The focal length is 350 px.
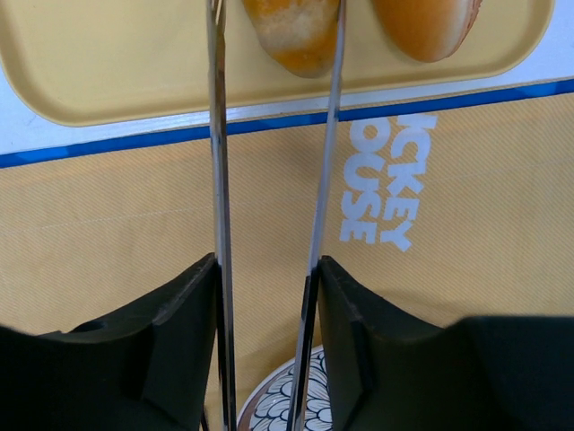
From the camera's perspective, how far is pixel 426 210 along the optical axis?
239 millimetres

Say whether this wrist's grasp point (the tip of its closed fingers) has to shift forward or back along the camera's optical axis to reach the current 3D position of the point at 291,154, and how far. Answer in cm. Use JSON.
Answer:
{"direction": "forward", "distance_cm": 7.3}

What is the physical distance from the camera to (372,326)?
2.88 inches

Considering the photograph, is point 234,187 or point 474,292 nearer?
point 234,187

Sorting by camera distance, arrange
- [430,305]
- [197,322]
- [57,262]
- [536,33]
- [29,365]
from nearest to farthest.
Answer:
[29,365] < [197,322] < [536,33] < [57,262] < [430,305]

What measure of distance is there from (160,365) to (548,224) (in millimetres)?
274

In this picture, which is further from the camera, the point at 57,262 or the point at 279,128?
the point at 57,262

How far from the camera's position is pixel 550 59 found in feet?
0.69

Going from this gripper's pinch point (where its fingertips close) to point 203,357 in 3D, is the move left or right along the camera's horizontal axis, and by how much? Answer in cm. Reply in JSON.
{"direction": "left", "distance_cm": 2.1}

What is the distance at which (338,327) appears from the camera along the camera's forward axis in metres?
0.09

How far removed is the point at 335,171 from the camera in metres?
0.23

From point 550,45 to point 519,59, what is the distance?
0.078 ft

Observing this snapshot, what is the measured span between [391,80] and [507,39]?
0.07 meters

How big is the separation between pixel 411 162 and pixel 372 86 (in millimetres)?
54

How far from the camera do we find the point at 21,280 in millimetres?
247

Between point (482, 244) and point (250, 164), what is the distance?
0.570 ft

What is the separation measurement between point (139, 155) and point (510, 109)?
0.23m

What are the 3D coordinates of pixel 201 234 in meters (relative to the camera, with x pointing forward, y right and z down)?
(0.240, -0.056, 0.010)

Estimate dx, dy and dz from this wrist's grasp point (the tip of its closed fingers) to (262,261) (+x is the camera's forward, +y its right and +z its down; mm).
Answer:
(99, -9, 12)

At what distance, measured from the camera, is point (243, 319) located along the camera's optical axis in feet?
0.87

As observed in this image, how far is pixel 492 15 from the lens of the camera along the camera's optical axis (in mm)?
199

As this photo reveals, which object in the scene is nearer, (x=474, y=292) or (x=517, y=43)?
(x=517, y=43)

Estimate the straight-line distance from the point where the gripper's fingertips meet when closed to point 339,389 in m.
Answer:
0.07

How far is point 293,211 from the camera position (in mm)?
236

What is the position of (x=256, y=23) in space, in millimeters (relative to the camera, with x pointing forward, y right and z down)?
(183, -14, -103)

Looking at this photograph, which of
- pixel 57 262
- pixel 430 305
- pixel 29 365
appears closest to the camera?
pixel 29 365

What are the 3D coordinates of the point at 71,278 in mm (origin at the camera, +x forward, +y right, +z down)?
(249, -152, 41)
